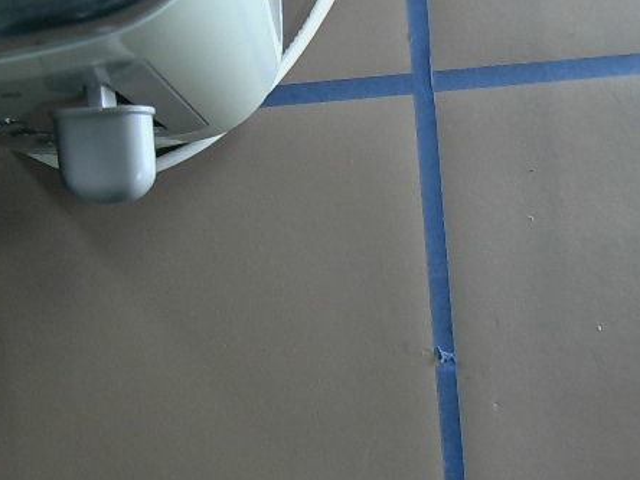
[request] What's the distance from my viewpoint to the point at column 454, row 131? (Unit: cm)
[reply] It's roughly 32.7 cm from the lens.
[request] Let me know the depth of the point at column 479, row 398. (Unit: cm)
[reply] 32.6 cm, roughly.
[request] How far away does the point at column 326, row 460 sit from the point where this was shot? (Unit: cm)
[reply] It's roughly 32.6 cm from the lens.
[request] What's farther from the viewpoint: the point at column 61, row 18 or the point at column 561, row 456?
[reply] I think the point at column 561, row 456.
